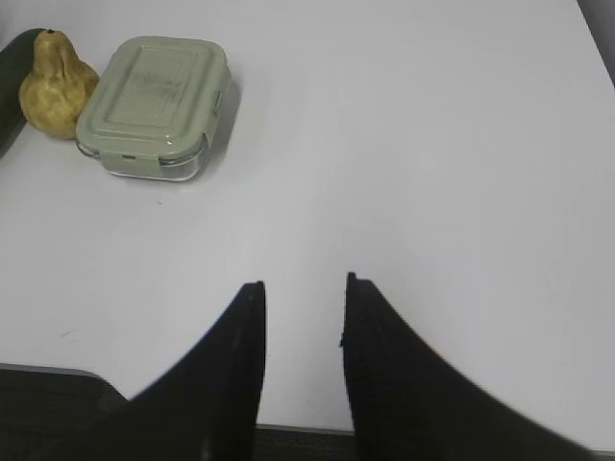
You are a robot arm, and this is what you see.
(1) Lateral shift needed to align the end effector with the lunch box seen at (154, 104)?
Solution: 4.6 in to the left
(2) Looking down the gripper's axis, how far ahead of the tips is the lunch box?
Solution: 11.4 in
